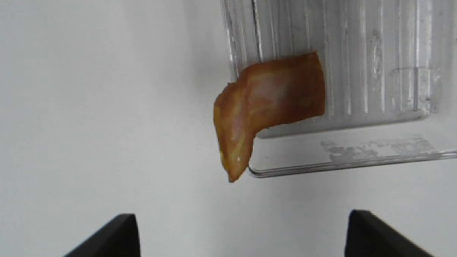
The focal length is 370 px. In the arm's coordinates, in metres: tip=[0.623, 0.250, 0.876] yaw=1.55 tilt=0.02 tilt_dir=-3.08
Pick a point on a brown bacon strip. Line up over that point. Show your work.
Brown bacon strip: at (266, 107)
Where the gripper would land: (239, 162)
Error right in the image ≈ 0.018 m
Error up in the image ≈ 0.008 m
Image right, in the arm's axes = (cos(yaw), sin(yaw)) = (cos(1.55), sin(1.55)) = (0.021, 1.000)
Image up, in the arm's axes = (-sin(yaw), cos(yaw)) = (-1.000, 0.021)
Move = error right · image right + error up · image up = 0.018 · (0.021, 1.000) + 0.008 · (-1.000, 0.021) = (-0.008, 0.018) m
New position = tip + move = (0.623, 0.250) + (-0.008, 0.018) = (0.615, 0.268) m
Length of the move = √((-0.008)² + 0.018²) = 0.01970 m
Already lined up (within 0.02 m)? 0.01970 < 0.02, so yes
